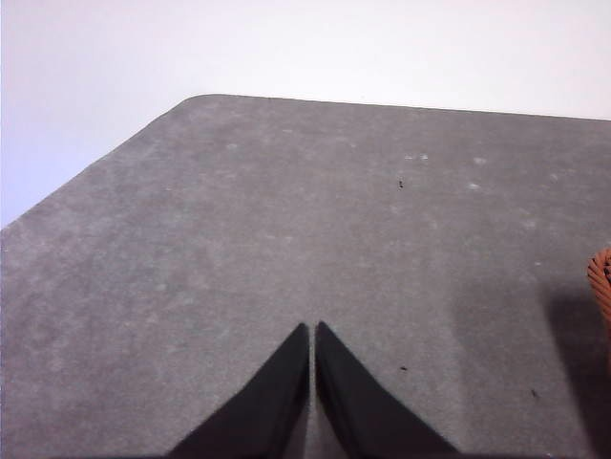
Depth reading at the point at x=562, y=46? Measure in metres. Return JSON.
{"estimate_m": 0.641}

distance from camera to the point at x=466, y=177? Measure in metres. Return JSON.
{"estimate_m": 0.496}

Let me know whether the point at x=313, y=402 is farther from the camera than 0.07 m. Return JSON.
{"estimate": true}

Estimate depth: the point at x=526, y=384. Measure in metres. Return JSON.
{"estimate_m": 0.259}

what's the gap in depth from the point at x=511, y=258 to the point at x=447, y=58
Measure in metres. Return JSON.
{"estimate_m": 0.307}

depth from camera for the point at x=527, y=76
Measure in metres. Return JSON.
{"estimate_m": 0.670}

Estimate how far the point at x=511, y=258 lies from the point at x=466, y=177 in the physical scene. Measure in metres. Return JSON.
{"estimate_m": 0.156}

